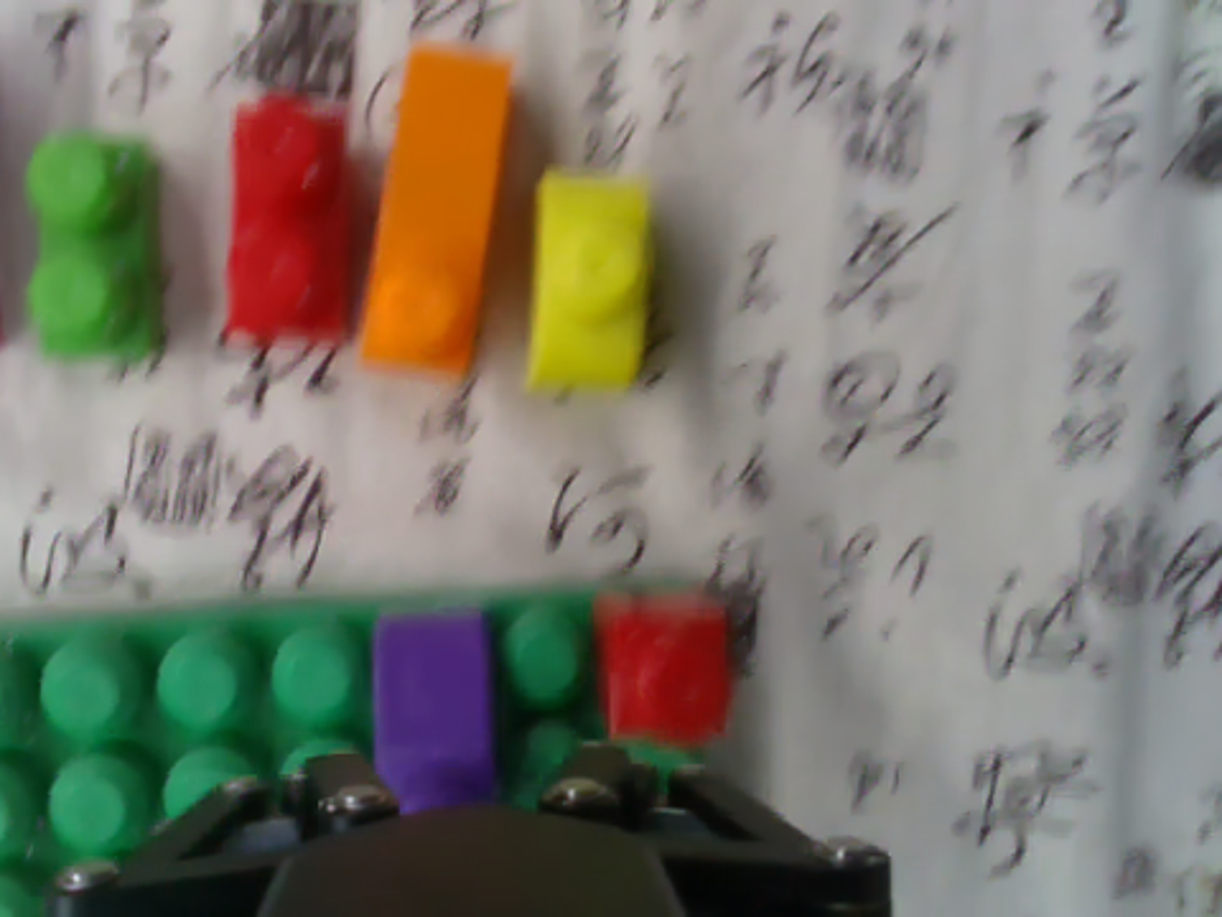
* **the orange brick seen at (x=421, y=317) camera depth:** 11.9 inches
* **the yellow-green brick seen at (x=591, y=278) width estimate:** 1.2 inches
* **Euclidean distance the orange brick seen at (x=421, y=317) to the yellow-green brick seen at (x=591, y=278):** 1.8 inches
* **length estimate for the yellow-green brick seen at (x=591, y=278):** 2.4 inches
